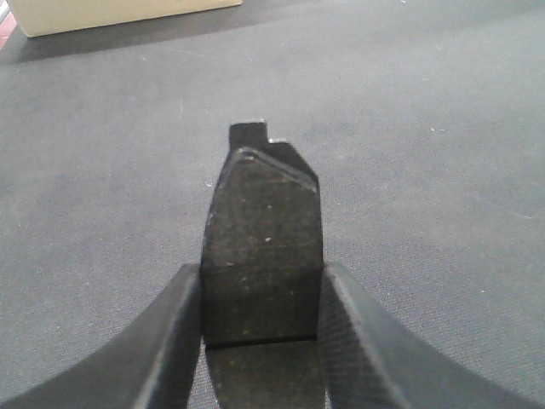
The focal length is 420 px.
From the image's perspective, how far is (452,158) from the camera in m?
0.462

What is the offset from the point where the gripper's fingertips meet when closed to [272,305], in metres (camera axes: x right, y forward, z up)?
(0.002, 0.002, -0.005)

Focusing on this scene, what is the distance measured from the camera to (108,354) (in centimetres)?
7.4

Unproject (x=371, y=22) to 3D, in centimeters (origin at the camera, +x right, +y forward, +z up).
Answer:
(19.1, 74.8, 28.8)

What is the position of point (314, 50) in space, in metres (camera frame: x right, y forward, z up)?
(0.084, 0.691, 0.221)

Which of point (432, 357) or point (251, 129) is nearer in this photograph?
point (432, 357)

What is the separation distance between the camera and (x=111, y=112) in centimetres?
61.3

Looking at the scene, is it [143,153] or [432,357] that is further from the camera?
[143,153]

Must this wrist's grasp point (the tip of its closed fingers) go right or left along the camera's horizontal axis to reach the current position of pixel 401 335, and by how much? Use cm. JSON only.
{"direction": "right", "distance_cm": 2.7}

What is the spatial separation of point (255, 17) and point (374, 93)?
1.172 ft

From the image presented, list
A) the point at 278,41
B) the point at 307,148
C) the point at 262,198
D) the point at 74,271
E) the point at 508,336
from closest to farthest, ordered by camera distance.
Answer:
the point at 262,198
the point at 508,336
the point at 74,271
the point at 307,148
the point at 278,41

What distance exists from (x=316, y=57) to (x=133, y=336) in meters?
0.649

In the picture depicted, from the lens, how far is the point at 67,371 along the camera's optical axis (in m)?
0.069

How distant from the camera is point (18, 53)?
2.662 ft

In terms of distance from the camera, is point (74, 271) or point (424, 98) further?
point (424, 98)

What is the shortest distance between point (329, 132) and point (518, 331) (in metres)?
0.291

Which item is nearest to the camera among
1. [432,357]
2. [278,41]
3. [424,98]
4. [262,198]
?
[432,357]

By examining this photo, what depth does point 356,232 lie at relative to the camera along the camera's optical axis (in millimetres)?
401

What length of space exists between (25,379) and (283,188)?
32.5 cm

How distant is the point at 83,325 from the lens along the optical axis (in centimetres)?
36.0

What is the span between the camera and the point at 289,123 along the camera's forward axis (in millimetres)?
547

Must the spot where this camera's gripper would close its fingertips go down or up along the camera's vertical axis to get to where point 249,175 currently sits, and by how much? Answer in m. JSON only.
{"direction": "up", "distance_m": 0.033}

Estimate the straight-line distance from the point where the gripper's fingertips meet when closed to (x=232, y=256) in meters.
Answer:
0.014

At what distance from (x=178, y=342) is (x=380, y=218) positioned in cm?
35.0

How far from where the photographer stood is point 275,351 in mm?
127

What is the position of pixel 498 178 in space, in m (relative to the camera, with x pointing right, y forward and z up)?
(0.240, 0.433, 0.008)

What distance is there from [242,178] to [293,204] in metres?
0.016
